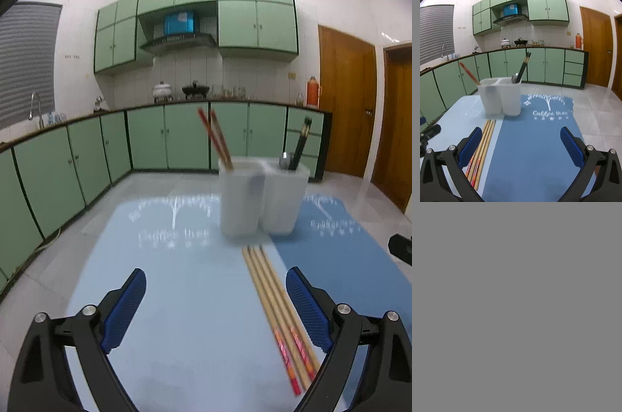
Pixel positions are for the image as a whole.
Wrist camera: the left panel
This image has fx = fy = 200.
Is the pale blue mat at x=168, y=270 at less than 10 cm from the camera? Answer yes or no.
No.
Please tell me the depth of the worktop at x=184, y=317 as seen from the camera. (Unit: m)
0.207 m.
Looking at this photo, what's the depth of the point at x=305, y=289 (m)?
0.082 m.
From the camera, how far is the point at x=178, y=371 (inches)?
5.7 in.
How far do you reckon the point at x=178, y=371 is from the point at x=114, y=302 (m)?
0.144 m.
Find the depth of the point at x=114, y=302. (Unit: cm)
7.5 cm.
